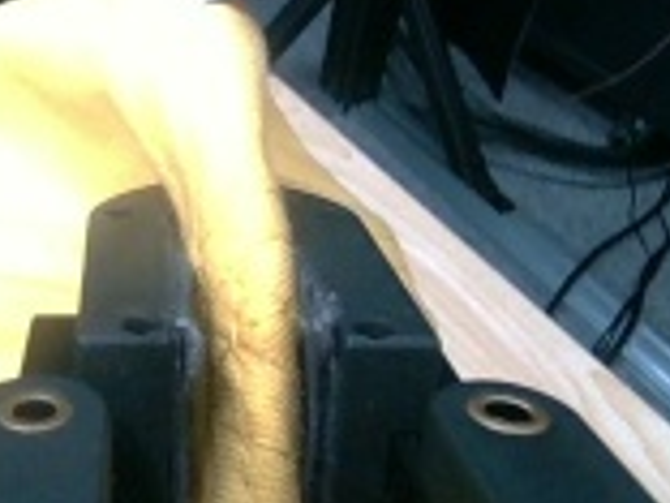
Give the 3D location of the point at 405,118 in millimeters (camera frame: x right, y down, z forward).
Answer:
(116, -237, 1719)

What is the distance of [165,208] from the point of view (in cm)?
10.3

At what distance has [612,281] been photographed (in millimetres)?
1495

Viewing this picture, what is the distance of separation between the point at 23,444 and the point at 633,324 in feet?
4.68

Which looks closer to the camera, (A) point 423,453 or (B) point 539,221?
(A) point 423,453

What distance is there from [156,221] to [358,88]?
5.221 feet

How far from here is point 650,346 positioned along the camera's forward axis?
1403mm

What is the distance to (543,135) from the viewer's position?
1676 mm

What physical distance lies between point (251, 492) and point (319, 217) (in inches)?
1.24

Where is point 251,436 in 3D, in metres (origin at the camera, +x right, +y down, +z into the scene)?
(-0.008, 0.017, 0.085)

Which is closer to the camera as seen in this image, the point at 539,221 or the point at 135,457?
the point at 135,457

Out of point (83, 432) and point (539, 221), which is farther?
point (539, 221)

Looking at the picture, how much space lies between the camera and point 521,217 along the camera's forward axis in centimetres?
157.0

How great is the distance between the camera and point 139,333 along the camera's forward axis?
0.08 metres

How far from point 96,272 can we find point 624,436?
45.2 cm

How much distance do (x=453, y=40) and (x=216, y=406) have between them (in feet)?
4.88

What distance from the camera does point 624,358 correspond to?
137.9 cm

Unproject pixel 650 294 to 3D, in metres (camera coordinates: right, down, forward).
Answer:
(0.441, 0.061, 1.485)

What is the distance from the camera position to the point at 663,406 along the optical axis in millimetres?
1329

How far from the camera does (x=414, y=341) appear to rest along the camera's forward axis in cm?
8.0
